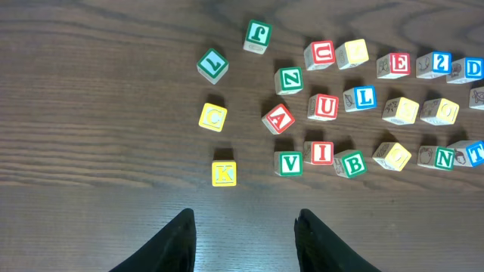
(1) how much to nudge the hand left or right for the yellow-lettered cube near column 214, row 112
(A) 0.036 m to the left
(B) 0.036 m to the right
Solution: A
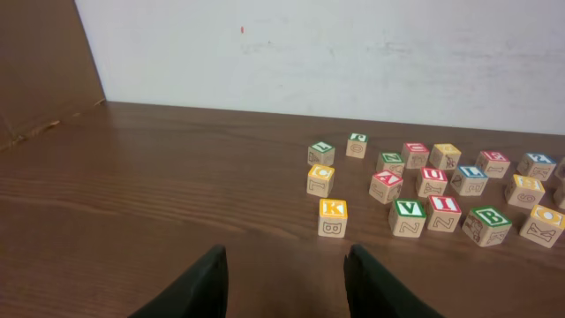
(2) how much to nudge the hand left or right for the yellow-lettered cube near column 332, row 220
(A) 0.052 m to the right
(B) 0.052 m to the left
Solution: A
